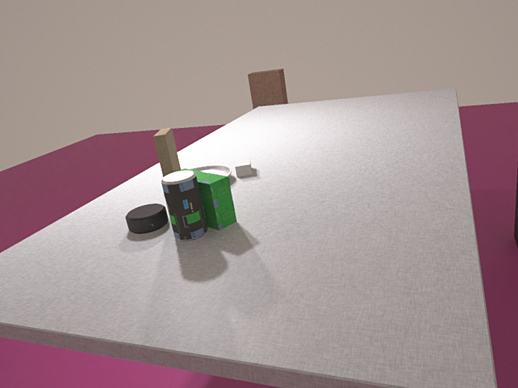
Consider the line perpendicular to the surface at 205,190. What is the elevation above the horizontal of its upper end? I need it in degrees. 0
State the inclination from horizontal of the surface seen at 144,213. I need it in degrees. 1
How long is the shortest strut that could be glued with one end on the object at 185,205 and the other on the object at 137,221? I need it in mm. 53
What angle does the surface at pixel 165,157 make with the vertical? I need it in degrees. 0
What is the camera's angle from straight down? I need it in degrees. 70
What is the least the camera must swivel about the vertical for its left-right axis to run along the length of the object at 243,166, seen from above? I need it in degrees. 88
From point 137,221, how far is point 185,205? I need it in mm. 143
